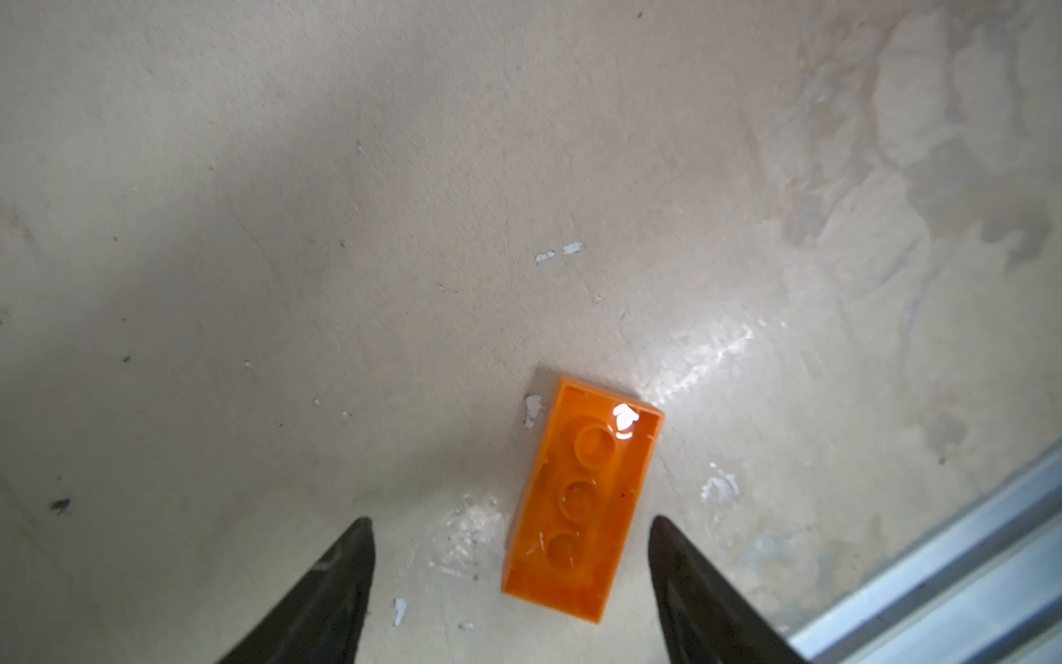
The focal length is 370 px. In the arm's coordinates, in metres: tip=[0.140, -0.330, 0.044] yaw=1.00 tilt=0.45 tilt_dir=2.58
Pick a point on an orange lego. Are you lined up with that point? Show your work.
Orange lego: pixel (583, 506)
Spot straight below the gripper: (513, 481)
Error right in the picture ≈ 0.020 m
Error up in the picture ≈ -0.002 m
Picture right, in the arm's axes = (cos(yaw), sin(yaw)) = (cos(1.00), sin(1.00)) = (0.540, 0.841)
Picture up, in the arm's axes = (-sin(yaw), cos(yaw)) = (-0.841, 0.540)
Move = error right × picture right + error up × picture up = 0.020 × (0.540, 0.841) + (-0.002) × (-0.841, 0.540) = (0.012, 0.016) m
New position = tip + move = (0.140, -0.330) + (0.012, 0.016) = (0.152, -0.314) m
Length of the move = √(0.012² + 0.016²) = 0.02000 m
Lined up (within 0.02 m)? 0.02000 ≥ 0.02, so no
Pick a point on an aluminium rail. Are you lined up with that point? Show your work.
Aluminium rail: pixel (949, 574)
Spot straight below the gripper: (513, 481)
Error right in the picture ≈ 0.144 m
Error up in the picture ≈ -0.029 m
Picture right, in the arm's axes = (cos(yaw), sin(yaw)) = (cos(1.00), sin(1.00)) = (0.540, 0.841)
Picture up, in the arm's axes = (-sin(yaw), cos(yaw)) = (-0.841, 0.540)
Move = error right × picture right + error up × picture up = 0.144 × (0.540, 0.841) + (-0.029) × (-0.841, 0.540) = (0.102, 0.105) m
New position = tip + move = (0.140, -0.330) + (0.102, 0.105) = (0.242, -0.225) m
Length of the move = √(0.102² + 0.105²) = 0.146 m
Lined up (within 0.02 m)? 0.146 ≥ 0.02, so no
